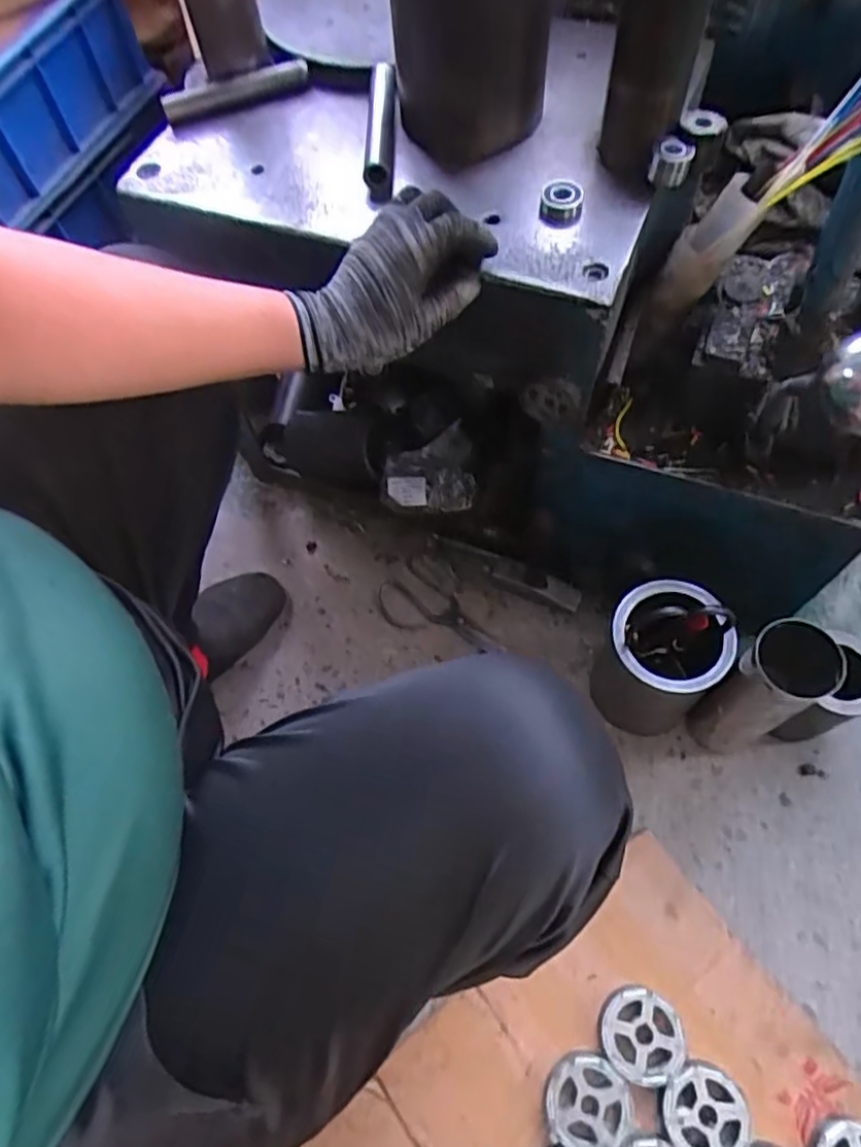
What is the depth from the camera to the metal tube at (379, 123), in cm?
60.8
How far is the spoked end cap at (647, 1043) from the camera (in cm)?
66.4
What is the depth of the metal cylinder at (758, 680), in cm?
70.9
